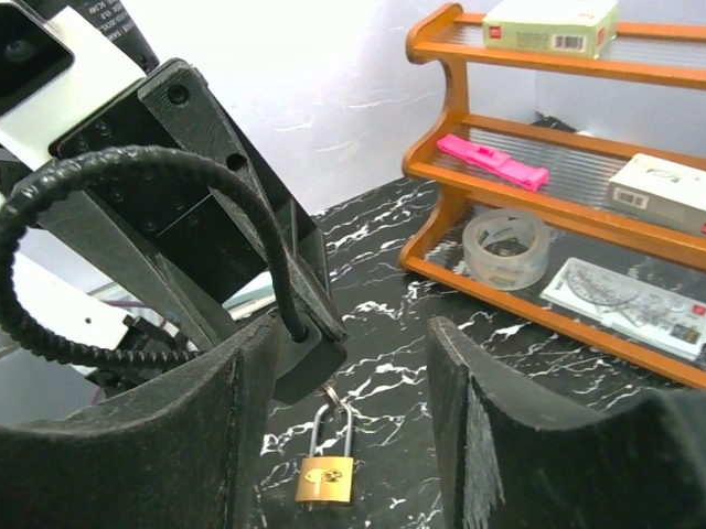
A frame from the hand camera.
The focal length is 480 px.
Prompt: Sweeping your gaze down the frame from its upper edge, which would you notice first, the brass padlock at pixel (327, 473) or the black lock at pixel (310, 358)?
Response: The black lock

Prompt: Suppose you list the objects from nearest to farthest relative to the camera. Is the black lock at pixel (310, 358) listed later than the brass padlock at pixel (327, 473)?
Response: No

